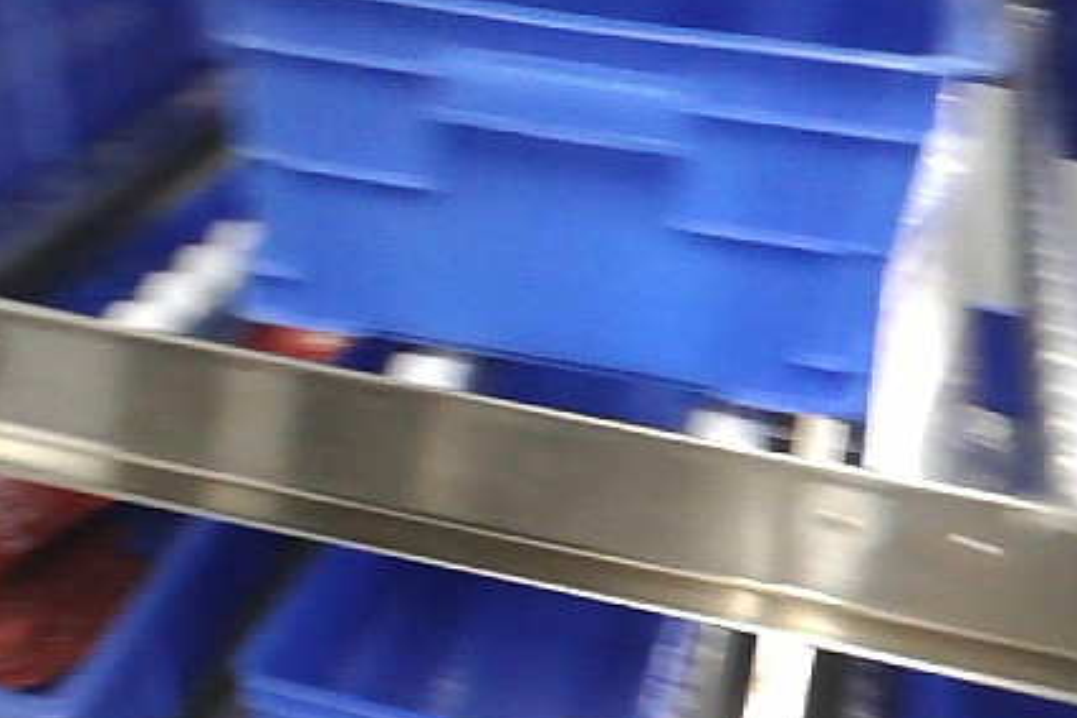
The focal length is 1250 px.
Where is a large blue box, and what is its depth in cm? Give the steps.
Position in the image: (595, 168)
Opposite edges: (254, 192), (906, 192)
Size in pixels = 906 - 254 = 652 px
Real size ~ 28.7 cm
Depth = focal length * real size / size in pixels = 1250 * 28.7 / 652 = 55.0 cm
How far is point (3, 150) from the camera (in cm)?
68.5
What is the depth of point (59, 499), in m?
1.272
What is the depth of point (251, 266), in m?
0.601
